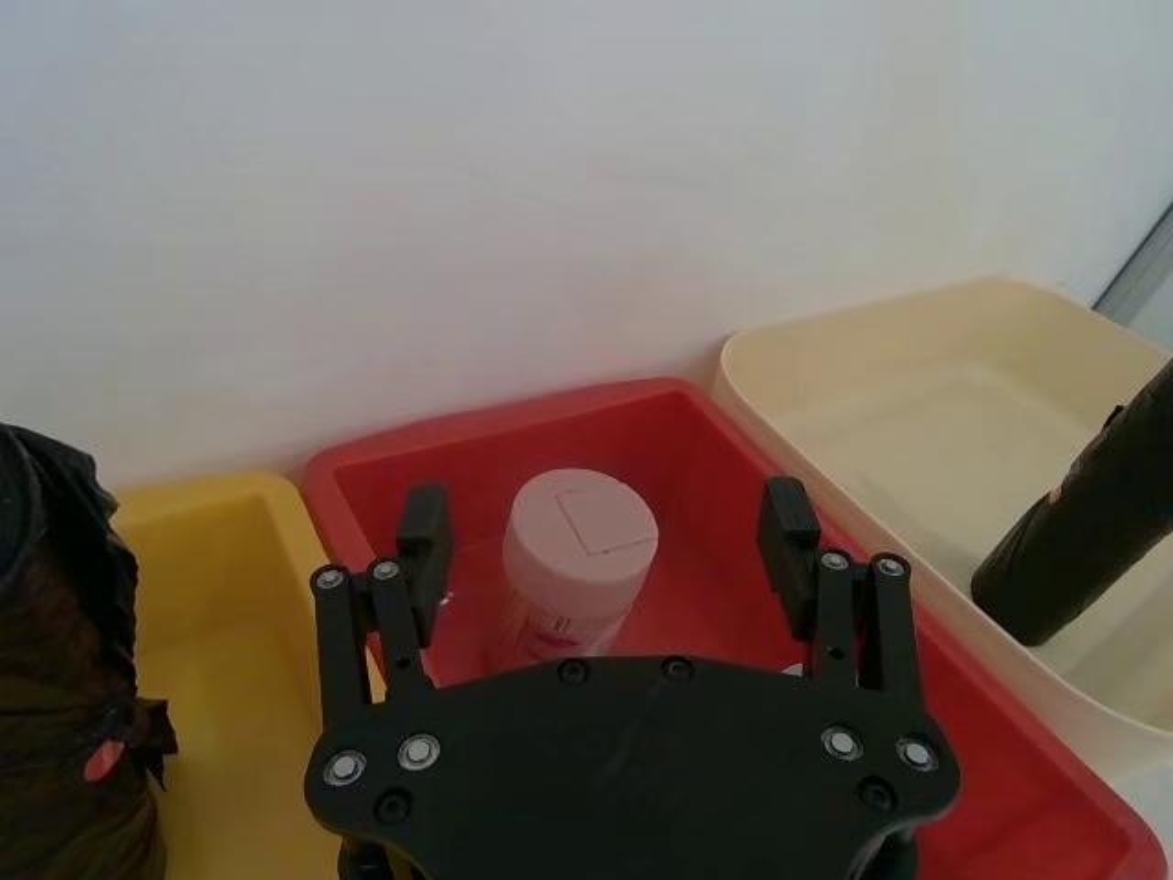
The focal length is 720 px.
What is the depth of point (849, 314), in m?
0.45
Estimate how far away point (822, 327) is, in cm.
44.0
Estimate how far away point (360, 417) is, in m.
0.26
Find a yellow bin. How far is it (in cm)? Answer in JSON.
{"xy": [226, 549], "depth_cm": 24.0}
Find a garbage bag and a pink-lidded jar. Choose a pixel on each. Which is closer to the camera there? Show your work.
Garbage bag: at (1040, 578), depth ≈ 34.5 cm
Pink-lidded jar: at (580, 536), depth ≈ 23.6 cm
Comparison: 23.6 < 34.5
Closer: pink-lidded jar
